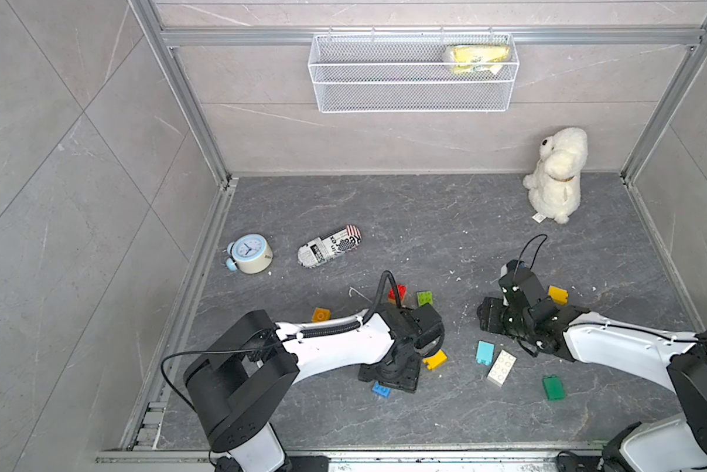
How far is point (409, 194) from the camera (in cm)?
119.0
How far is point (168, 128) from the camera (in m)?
1.010
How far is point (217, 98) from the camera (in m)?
1.079
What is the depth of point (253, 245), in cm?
102.9
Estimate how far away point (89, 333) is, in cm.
76.1
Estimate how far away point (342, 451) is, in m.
0.792
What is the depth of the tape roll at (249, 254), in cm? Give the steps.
Actual size ≈ 10.3 cm
Edges: (226, 254), (272, 254)
Apparent size = 272 − 226 = 46 px
Focal length ≈ 430 px
Distance = focal length × actual size / apparent size = 430 × 10.3 / 46 = 96.3 cm
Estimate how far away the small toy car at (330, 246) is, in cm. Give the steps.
Actual size ≈ 16.5 cm
Edges: (298, 260), (362, 233)
Apparent size = √((362 − 298)² + (260 − 233)²) = 69 px
Distance = focal length × actual size / apparent size = 430 × 16.5 / 69 = 102.8 cm
